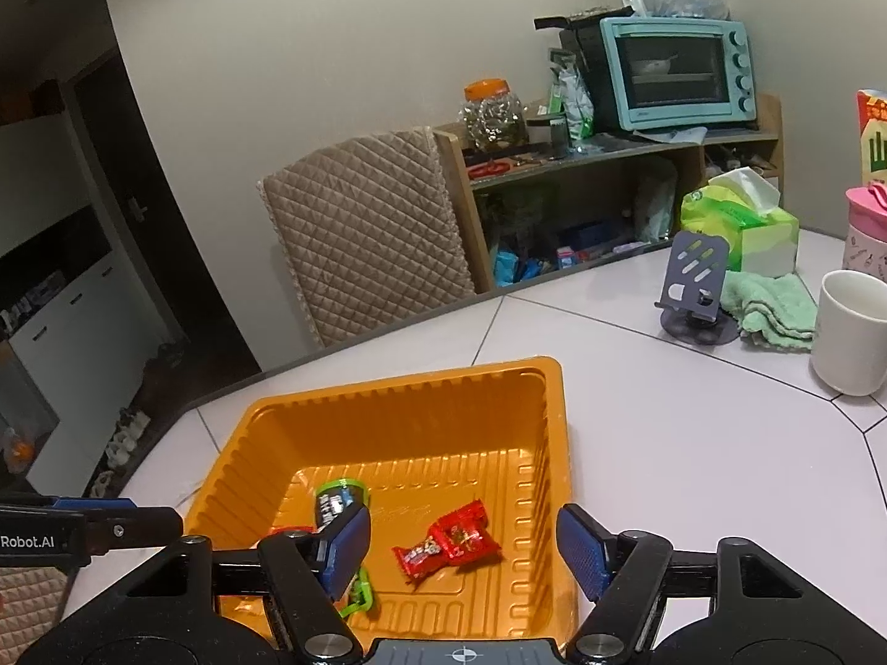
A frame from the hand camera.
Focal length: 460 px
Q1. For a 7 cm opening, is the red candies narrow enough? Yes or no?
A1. Yes

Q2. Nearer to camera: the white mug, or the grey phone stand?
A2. The white mug

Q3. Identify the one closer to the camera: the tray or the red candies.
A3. The red candies

